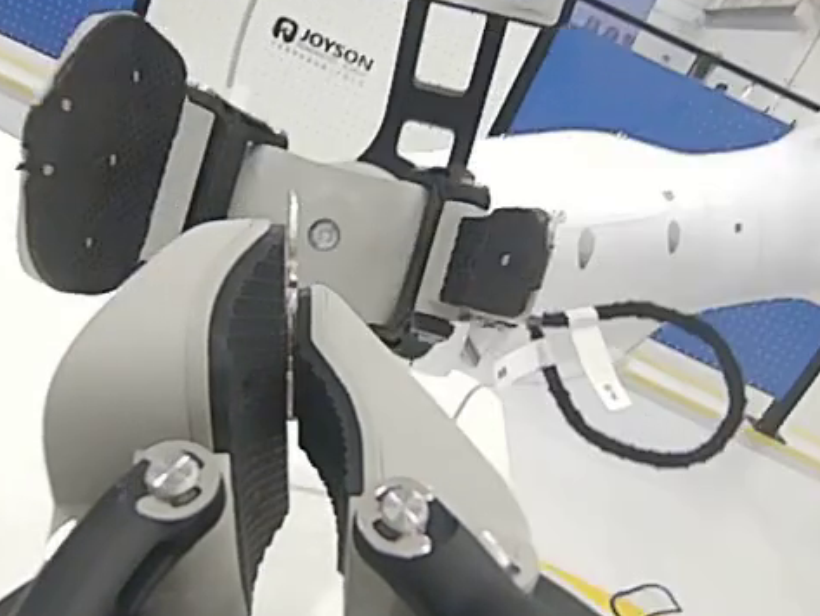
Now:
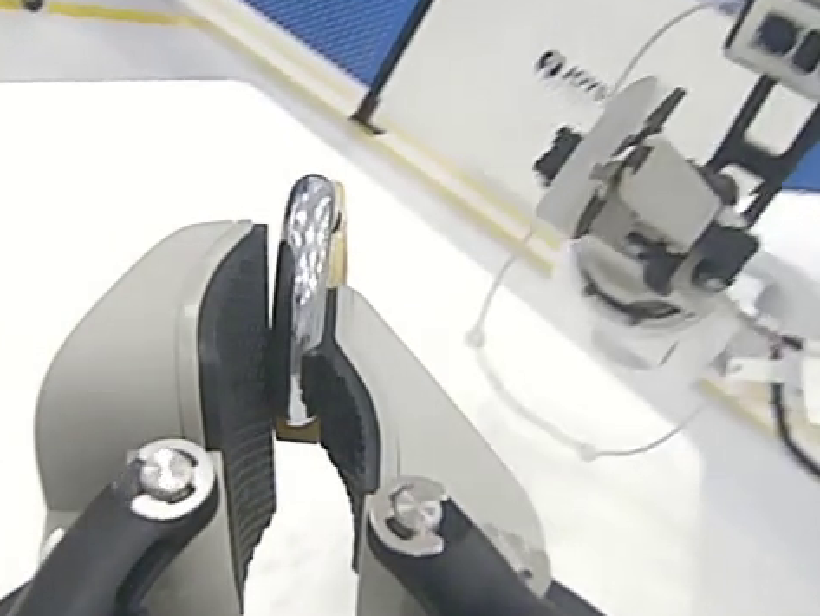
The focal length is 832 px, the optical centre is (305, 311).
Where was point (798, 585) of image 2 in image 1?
[607, 478]
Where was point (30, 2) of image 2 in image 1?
out of view
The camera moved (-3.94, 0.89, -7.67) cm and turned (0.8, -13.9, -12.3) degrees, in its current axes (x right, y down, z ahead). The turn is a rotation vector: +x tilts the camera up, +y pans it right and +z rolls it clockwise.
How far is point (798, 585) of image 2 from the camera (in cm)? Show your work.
In image 1: (607, 478)
Lens distortion: too large to triangulate
Estimated depth ≈ 225.4 cm
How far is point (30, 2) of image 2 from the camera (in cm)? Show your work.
In image 1: out of view, so can't triangulate
Estimated depth ≈ 265.5 cm
